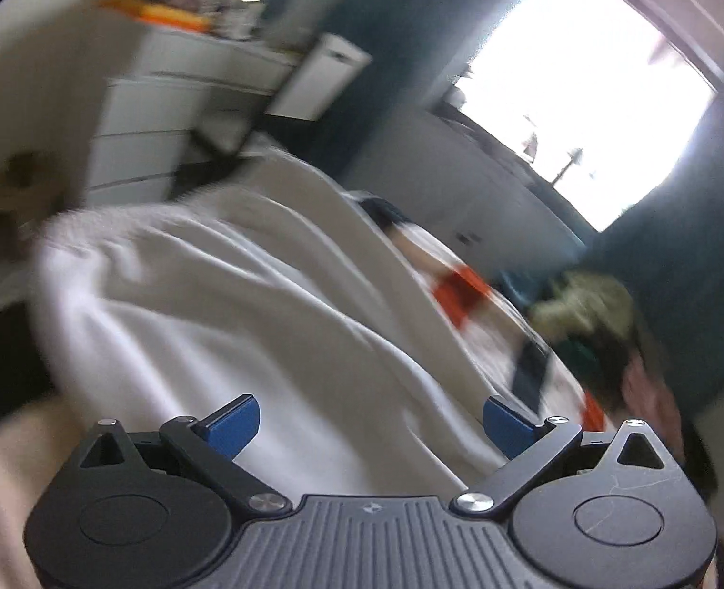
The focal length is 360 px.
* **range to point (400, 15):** 4.7 feet.
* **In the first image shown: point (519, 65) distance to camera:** 4.9 feet.
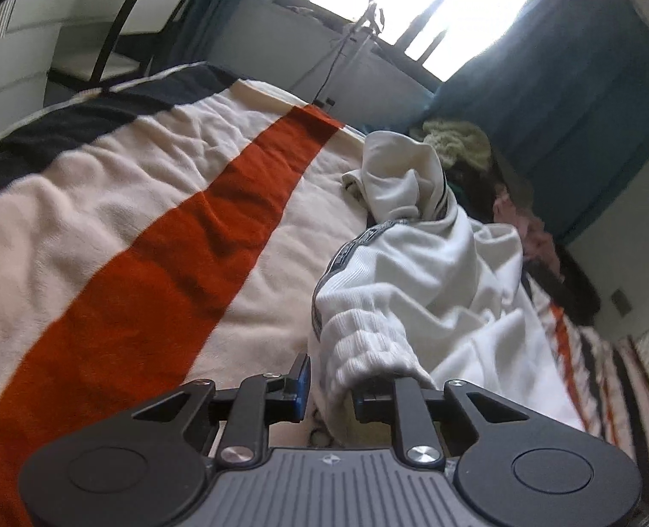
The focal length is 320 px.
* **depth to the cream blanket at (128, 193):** 0.7 feet.
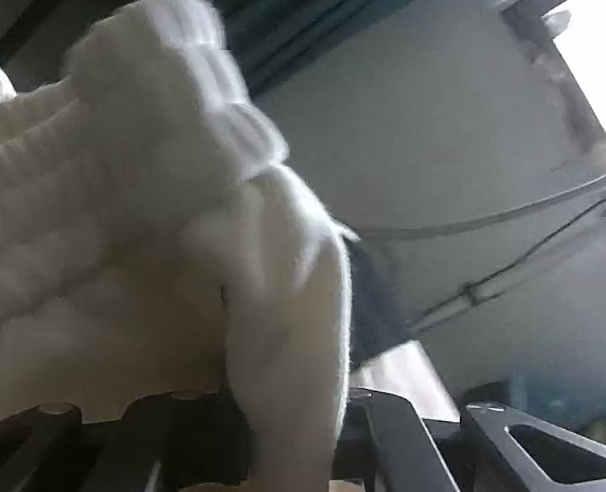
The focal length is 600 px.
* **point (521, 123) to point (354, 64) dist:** 1.6 feet.
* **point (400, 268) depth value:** 5.1 feet.
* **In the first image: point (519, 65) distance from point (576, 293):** 4.1 feet.
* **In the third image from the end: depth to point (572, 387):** 2.1 feet.
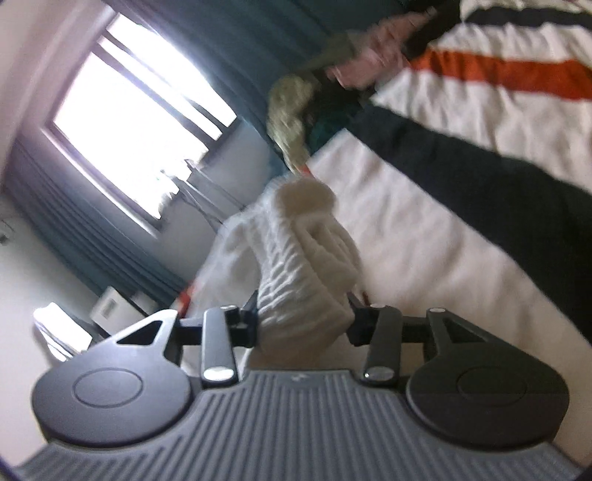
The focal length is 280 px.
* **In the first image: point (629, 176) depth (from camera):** 4.7 feet.
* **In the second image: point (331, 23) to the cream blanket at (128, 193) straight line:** 5.7 feet.
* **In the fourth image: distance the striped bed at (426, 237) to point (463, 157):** 0.4 feet.
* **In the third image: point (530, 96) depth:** 4.8 feet.
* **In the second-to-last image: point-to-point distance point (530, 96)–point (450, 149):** 0.8 feet.
